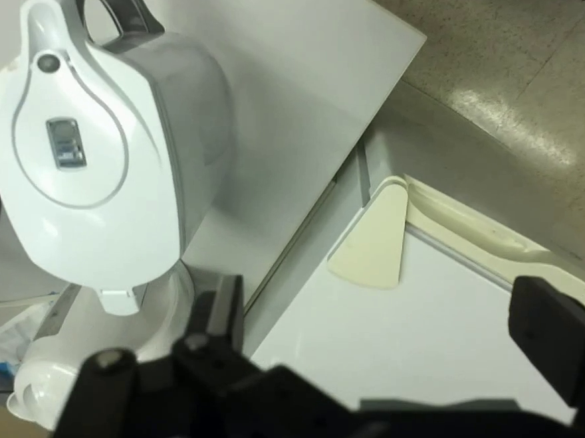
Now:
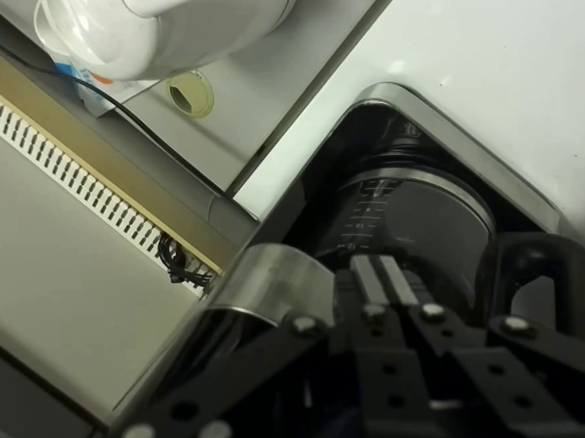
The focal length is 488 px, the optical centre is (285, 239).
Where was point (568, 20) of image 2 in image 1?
[373, 348]
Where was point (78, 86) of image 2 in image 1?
hidden
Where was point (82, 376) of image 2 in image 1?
out of view
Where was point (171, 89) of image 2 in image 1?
hidden
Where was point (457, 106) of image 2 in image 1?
hidden
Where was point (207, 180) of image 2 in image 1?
hidden
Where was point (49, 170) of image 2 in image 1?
out of view
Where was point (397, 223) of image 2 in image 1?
out of view
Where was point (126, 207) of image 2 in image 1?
out of view
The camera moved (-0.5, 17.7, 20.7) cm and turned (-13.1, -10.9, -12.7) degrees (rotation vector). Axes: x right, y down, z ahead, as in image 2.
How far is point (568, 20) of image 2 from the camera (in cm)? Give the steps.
In image 1: (373, 348)
Lens distortion: small
With the camera's turn undone = (373, 348) rotated by (13.1, 10.9, 12.7) degrees = (454, 265)
Shift in y = 265 - 20 = 245 px
Pixels from centre = 265 - 239 = 26 px
Depth = (focal length × move down - pixels from centre × move ahead) / shift = (488 × 17.7 - 26 × 20.7) / 245 = (8637.6 - 538.2) / 245 = 8099.4 / 245 = 33.1 cm
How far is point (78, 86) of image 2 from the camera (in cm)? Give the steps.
In image 1: hidden, so can't triangulate
Depth ≈ 69.2 cm
